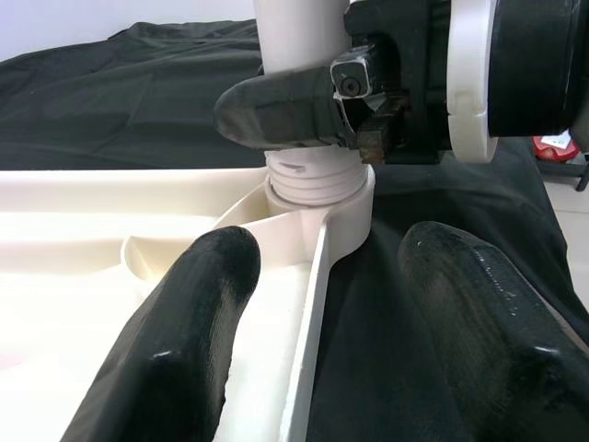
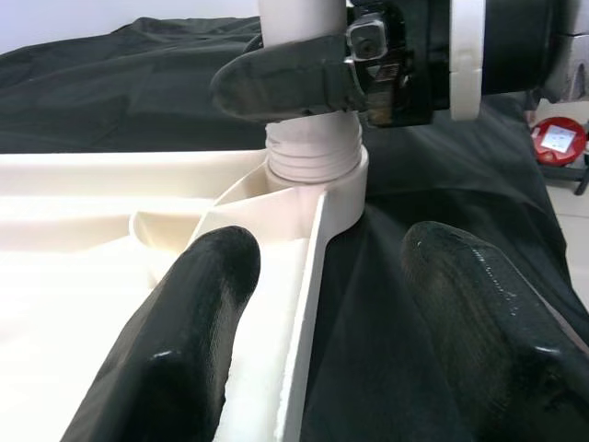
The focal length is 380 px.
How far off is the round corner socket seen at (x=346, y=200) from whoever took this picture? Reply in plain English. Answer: Seen from the camera, the round corner socket seen at (x=346, y=200) lies at a depth of 7.5 in.
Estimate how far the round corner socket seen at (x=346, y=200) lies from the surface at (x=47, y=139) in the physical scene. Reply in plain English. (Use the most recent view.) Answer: Measured point to point, the surface at (x=47, y=139) and the round corner socket seen at (x=346, y=200) are 10.0 in apart.
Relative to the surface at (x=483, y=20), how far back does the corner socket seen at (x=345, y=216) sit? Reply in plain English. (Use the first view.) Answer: The distance from the camera to the corner socket seen at (x=345, y=216) minus the distance to the surface at (x=483, y=20) comes out to 3.0 in.
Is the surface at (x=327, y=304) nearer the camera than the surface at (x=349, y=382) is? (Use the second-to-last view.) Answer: Nope
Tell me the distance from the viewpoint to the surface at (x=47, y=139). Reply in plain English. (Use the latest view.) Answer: The surface at (x=47, y=139) sits 11.6 in from the camera.
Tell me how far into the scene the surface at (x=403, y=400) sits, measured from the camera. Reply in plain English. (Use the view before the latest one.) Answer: The distance from the camera to the surface at (x=403, y=400) is 5.2 in.
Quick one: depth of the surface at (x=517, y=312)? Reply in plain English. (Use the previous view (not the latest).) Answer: Relative to the camera, the surface at (x=517, y=312) sits at a depth of 2.4 in.
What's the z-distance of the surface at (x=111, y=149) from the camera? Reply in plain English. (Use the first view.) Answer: The range from the camera to the surface at (x=111, y=149) is 11.4 in.
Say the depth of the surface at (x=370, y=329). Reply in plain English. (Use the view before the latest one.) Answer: In camera coordinates, the surface at (x=370, y=329) has a depth of 6.1 in.
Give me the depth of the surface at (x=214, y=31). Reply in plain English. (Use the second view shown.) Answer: The distance between the lens and the surface at (x=214, y=31) is 21.0 in.
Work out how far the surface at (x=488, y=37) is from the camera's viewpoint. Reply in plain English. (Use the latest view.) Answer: The distance between the lens and the surface at (x=488, y=37) is 4.7 in.
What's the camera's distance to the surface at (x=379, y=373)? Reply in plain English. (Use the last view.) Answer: Relative to the camera, the surface at (x=379, y=373) sits at a depth of 5.3 in.
